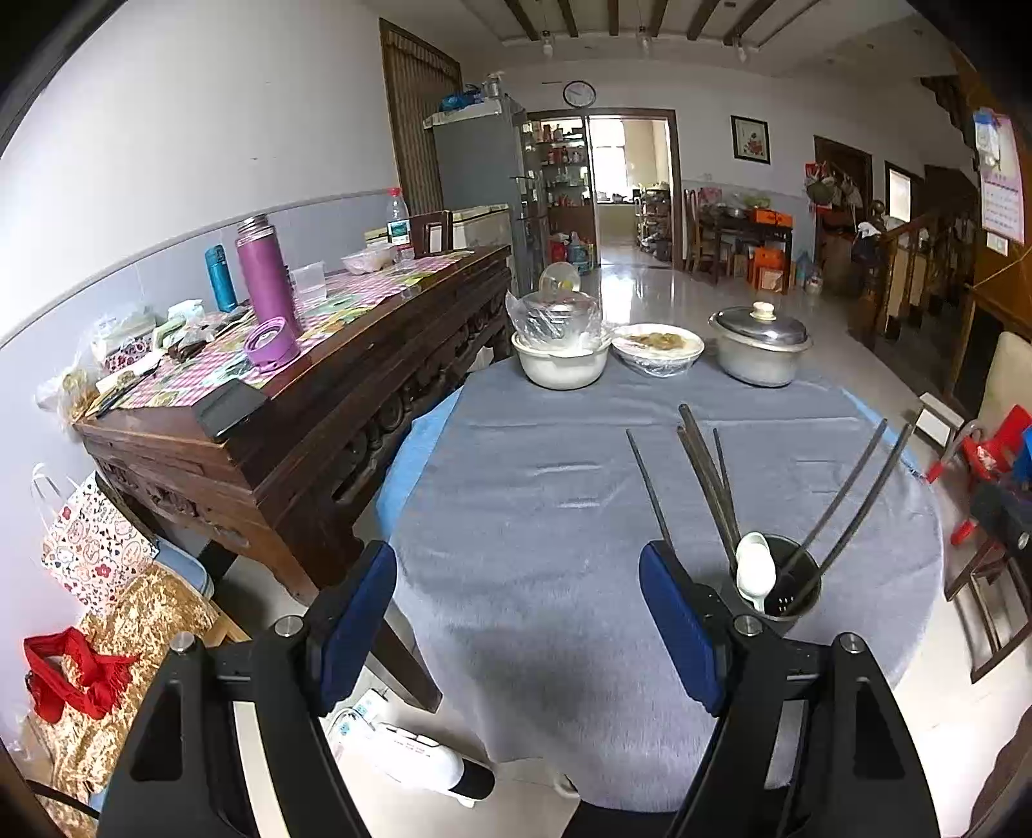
Q: For the thin metal chopstick at [825, 519] and the plastic-wrapped bowl at [653, 361], which is farther from the camera?
A: the thin metal chopstick
B: the plastic-wrapped bowl
A: B
Q: how wide the plastic bag at [556, 321] is?
A: 15.2 cm
B: 7.7 cm
A: A
Q: What's the camera's distance to the pot at [761, 347]?
A: 59.5 cm
B: 90.6 cm
A: A
